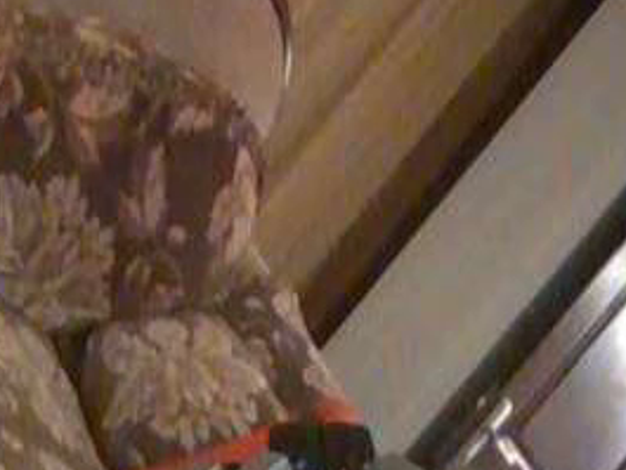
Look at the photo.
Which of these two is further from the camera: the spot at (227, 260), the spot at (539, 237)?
spot at (539, 237)
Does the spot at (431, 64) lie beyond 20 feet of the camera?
Nope
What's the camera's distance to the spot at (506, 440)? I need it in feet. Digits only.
7.8
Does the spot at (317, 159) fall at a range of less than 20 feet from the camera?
Yep
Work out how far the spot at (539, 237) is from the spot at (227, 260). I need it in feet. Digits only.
4.1
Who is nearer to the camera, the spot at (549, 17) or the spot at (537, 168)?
spot at (537, 168)
